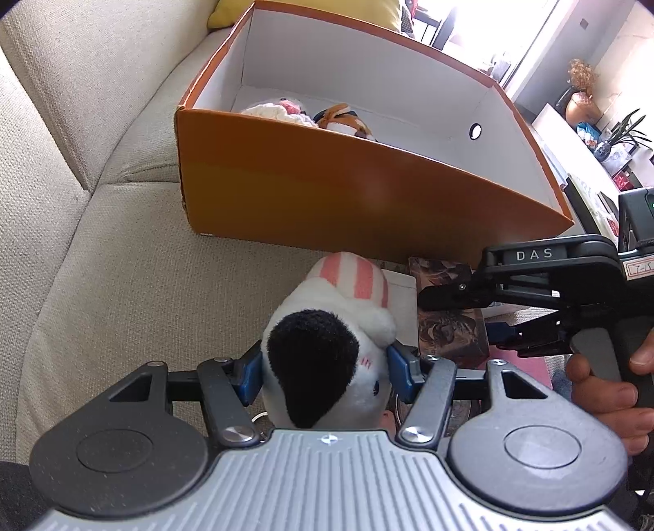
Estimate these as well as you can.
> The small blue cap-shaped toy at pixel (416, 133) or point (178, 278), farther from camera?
small blue cap-shaped toy not visible
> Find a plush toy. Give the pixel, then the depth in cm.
(327, 346), 10 centimeters
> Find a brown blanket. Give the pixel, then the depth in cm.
can't see any brown blanket
